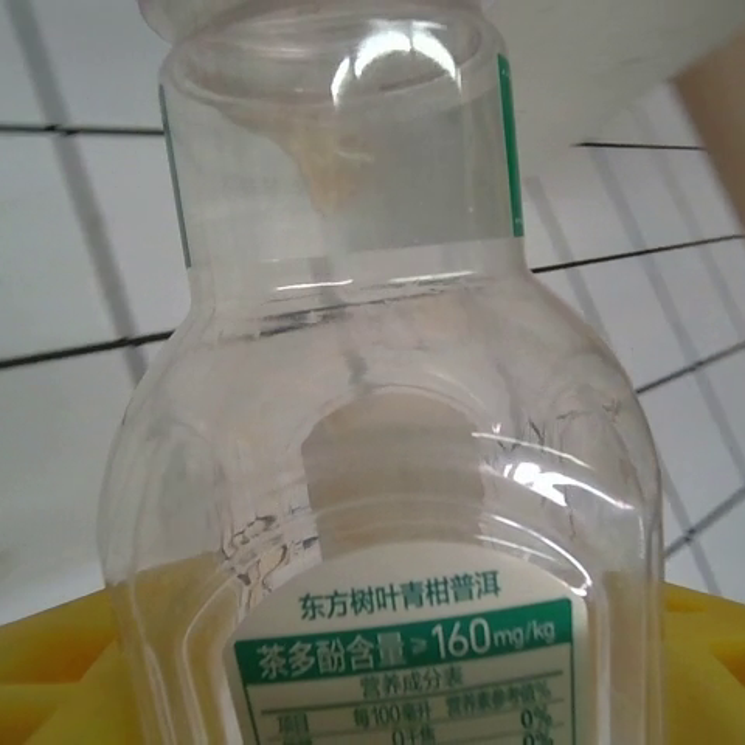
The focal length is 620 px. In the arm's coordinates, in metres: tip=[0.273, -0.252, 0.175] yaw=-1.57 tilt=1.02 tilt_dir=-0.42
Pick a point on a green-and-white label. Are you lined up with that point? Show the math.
Green-and-white label: pixel (402, 660)
Spot straight below the gripper: (157, 631)
Offset right in the picture ≈ -0.024 m, ignoring height (the point only appears right of the landing spot because of the viewpoint)
Offset up in the picture ≈ -0.009 m
Picture right, in the arm's axes = (cos(yaw), sin(yaw)) = (cos(-1.57), sin(-1.57)) = (0.001, -1.000)
Picture up, in the arm's axes = (-sin(yaw), cos(yaw)) = (1.000, 0.001)
Move = offset right × picture right + offset up × picture up = -0.024 × (0.001, -1.000) + (-0.009) × (1.000, 0.001) = (-0.009, 0.024) m
New position = tip + move = (0.273, -0.252) + (-0.009, 0.024) = (0.264, -0.228) m
Distance to move = √((-0.009)² + 0.024²) = 0.026 m
Lined up (within 0.02 m)? 0.026 ≥ 0.02, so no
